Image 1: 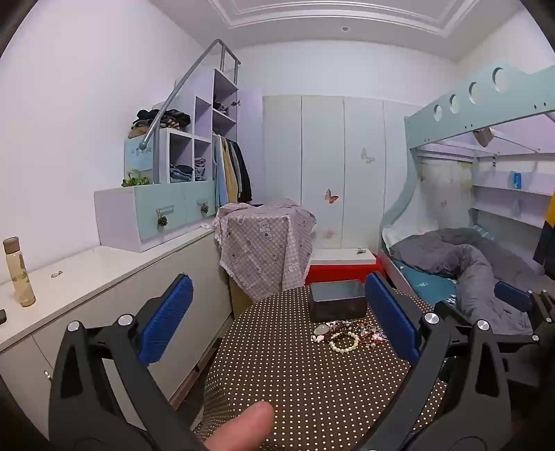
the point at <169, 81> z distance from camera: 1.30 metres
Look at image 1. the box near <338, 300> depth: 0.46 metres
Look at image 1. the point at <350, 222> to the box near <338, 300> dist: 1.54 metres
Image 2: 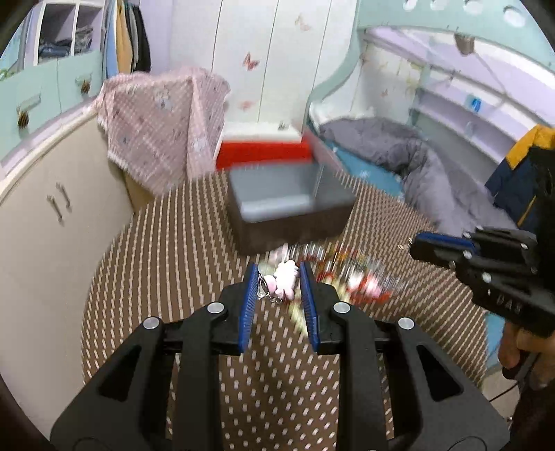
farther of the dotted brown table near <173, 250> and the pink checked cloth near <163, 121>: the pink checked cloth
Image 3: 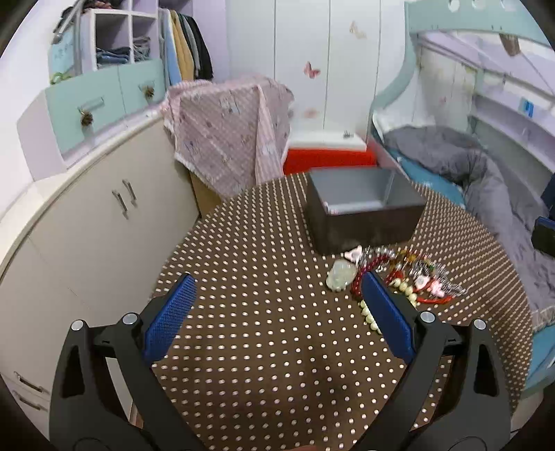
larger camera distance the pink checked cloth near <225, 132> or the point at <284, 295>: the pink checked cloth near <225, 132>
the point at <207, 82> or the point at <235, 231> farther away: the point at <207, 82>
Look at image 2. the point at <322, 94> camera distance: 1.49 metres
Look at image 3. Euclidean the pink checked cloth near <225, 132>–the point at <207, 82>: 0.45 metres
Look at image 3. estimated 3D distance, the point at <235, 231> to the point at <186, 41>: 1.26 metres
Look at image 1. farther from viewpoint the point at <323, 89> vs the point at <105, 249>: the point at <323, 89>
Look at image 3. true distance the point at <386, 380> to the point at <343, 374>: 0.04 metres
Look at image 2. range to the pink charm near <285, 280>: 0.13 metres
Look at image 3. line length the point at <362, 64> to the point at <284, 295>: 1.70 metres
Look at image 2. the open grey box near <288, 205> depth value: 0.22 metres
